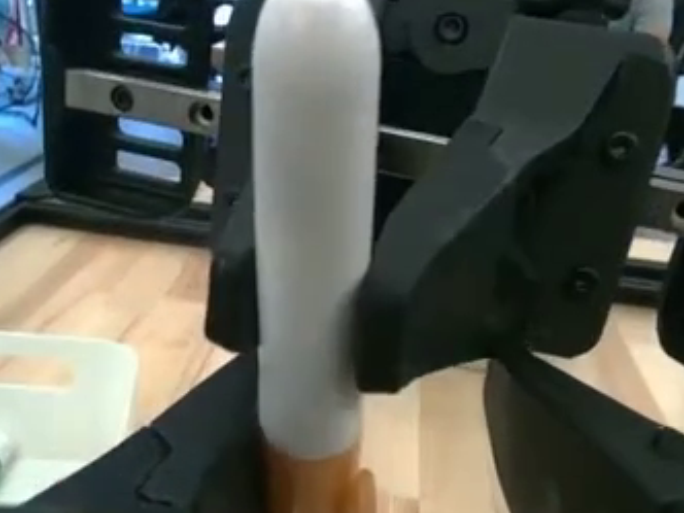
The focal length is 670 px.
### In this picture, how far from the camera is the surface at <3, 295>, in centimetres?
55.0 cm

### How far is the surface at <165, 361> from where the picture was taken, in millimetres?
488 mm

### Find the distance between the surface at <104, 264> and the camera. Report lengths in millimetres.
620 mm

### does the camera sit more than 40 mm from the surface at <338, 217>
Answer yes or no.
yes

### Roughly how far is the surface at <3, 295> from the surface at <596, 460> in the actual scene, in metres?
0.570 m

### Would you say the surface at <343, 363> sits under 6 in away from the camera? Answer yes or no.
yes

